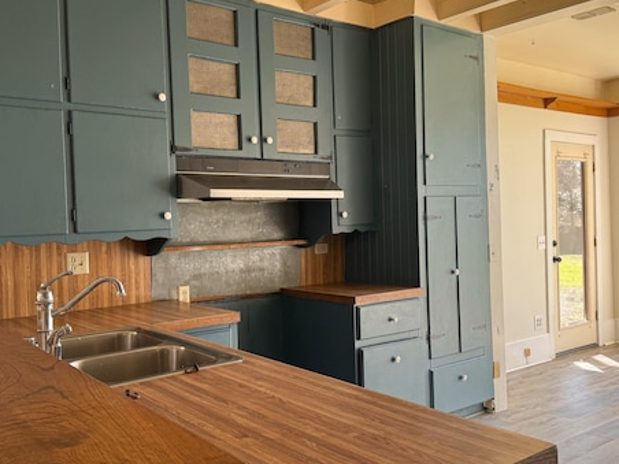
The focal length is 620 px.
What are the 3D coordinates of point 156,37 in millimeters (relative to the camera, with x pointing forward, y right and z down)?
(2927, -733, -933)

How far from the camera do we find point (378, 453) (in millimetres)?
1274

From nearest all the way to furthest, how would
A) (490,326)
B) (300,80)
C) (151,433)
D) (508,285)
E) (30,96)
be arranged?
(151,433), (30,96), (300,80), (490,326), (508,285)

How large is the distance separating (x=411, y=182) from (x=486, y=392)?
154 cm

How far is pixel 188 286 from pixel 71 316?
745mm

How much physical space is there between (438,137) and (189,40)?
1.67 meters

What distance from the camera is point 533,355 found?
5.85 metres

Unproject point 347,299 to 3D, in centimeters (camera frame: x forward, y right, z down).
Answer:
(342, 20, 37)

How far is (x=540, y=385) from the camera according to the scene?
5129 millimetres

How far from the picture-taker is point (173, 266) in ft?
11.1

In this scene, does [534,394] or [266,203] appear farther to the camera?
[534,394]

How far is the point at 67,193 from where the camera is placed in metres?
2.67

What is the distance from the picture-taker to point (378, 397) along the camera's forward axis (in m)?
1.65

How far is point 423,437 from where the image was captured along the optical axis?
1.37 m

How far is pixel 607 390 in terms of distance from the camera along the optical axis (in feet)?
16.3

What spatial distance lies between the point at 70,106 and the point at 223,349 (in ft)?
4.34

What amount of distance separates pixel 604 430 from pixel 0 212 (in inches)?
148

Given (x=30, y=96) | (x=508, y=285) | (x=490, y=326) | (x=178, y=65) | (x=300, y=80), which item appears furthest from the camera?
(x=508, y=285)

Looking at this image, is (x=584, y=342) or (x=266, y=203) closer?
(x=266, y=203)

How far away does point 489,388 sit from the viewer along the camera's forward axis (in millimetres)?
4244

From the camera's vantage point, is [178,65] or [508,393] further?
[508,393]

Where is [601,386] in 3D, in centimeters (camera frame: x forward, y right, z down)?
(510, 232, 123)

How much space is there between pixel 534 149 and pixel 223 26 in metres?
3.76
